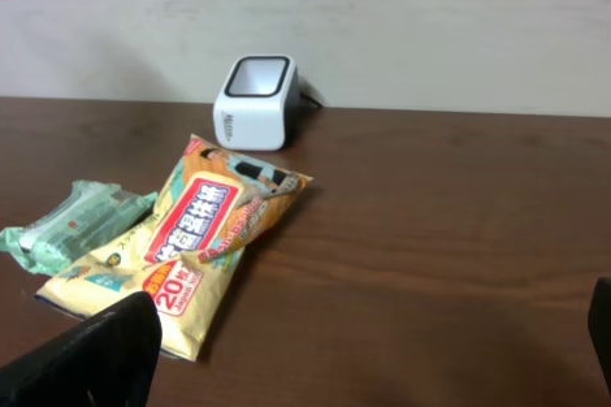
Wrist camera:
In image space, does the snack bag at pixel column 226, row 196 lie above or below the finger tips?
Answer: Above.
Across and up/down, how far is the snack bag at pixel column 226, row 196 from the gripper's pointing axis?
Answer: 114 millimeters left, then 90 millimeters down.
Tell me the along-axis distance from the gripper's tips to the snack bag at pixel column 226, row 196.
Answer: 230 millimeters.
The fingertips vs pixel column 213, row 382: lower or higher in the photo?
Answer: Higher.
